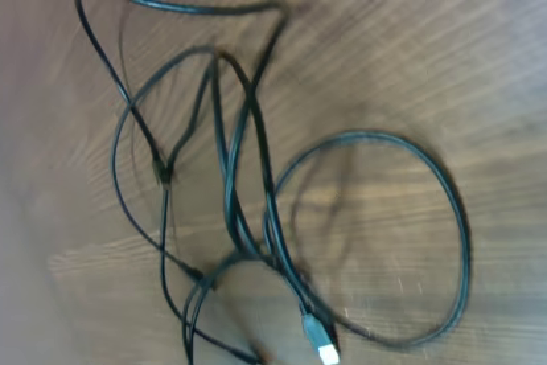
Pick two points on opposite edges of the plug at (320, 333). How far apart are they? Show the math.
Real size ≈ 4.2 cm
Opposite edges: (308, 313), (337, 362)
Size in pixels = √((337 - 308)² + (362 - 313)²) = 57 px
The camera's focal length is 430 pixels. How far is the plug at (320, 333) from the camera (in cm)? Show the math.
Distance from the camera = focal length × real size / size in pixels = 430 × 4.2 / 57 = 31.7 cm
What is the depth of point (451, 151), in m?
0.206
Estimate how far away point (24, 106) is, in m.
0.603
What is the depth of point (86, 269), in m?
0.636
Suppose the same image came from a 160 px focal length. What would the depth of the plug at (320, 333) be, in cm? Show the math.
Distance from the camera = focal length × real size / size in pixels = 160 × 4.2 / 57 = 11.8 cm
